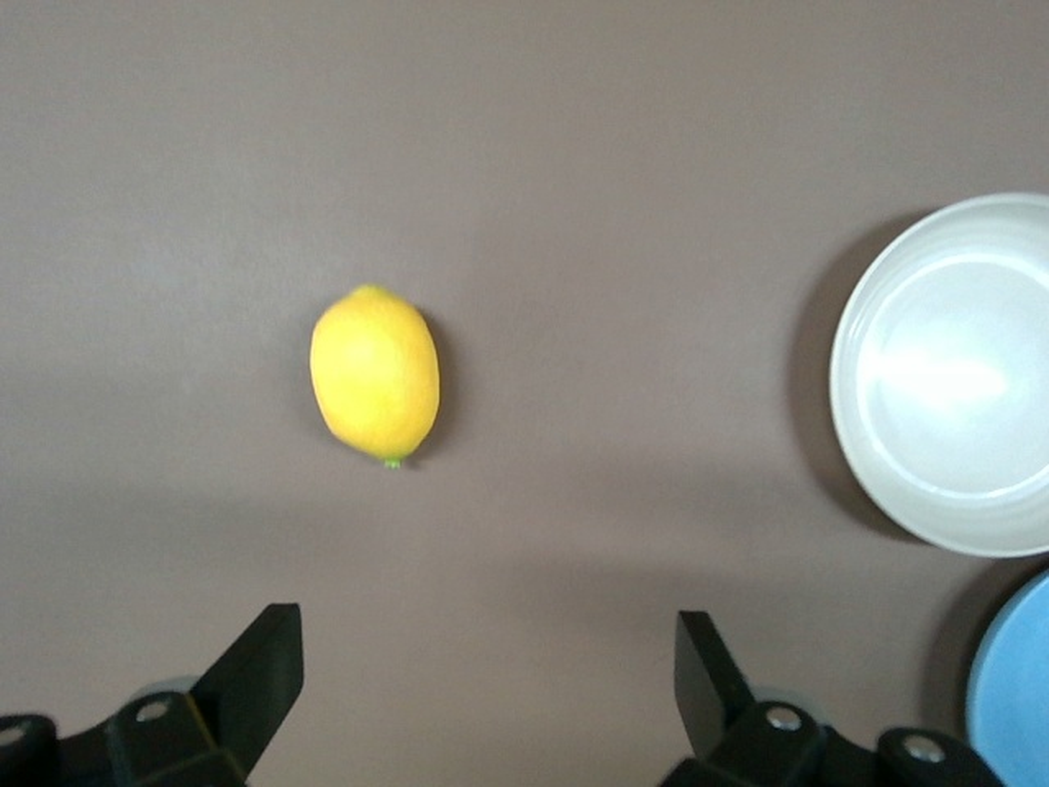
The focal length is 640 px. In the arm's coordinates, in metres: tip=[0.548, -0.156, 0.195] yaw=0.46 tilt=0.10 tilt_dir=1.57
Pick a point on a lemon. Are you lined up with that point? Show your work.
Lemon: at (376, 374)
Where the gripper would land: (497, 510)
Error right in the image ~ -0.055 m
Error up in the image ~ 0.076 m
Image right, in the arm's axes = (cos(yaw), sin(yaw)) = (cos(0.46), sin(0.46)) = (0.896, 0.444)
Image up, in the arm's axes = (-sin(yaw), cos(yaw)) = (-0.444, 0.896)
Move = error right * image right + error up * image up = -0.055 * (0.896, 0.444) + 0.076 * (-0.444, 0.896) = (-0.083, 0.044) m
New position = tip + move = (0.548, -0.156) + (-0.083, 0.044) = (0.465, -0.112) m
Length of the move = sqrt((-0.083)**2 + 0.044**2) = 0.094 m
Lined up (within 0.02 m)? 0.094 >= 0.02, so no
